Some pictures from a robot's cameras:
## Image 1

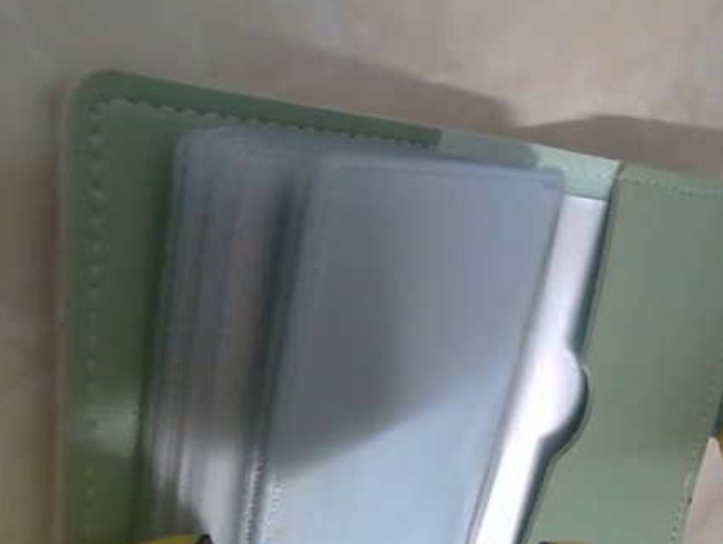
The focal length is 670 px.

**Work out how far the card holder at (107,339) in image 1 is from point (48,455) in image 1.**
0.018m.

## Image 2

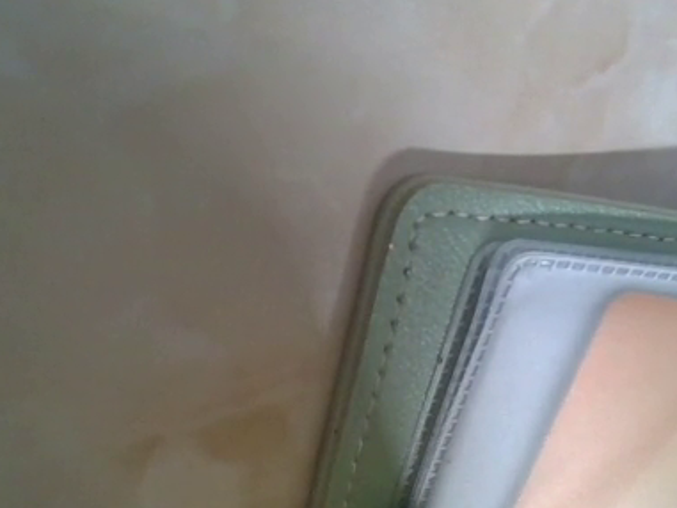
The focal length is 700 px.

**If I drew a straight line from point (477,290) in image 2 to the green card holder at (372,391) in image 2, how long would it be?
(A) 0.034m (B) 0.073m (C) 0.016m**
C

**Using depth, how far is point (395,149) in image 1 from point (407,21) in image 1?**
0.023m.

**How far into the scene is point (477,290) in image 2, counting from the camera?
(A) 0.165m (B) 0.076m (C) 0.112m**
B

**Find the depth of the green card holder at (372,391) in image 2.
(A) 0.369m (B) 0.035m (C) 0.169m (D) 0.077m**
D

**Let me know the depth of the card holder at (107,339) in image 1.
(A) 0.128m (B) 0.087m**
B

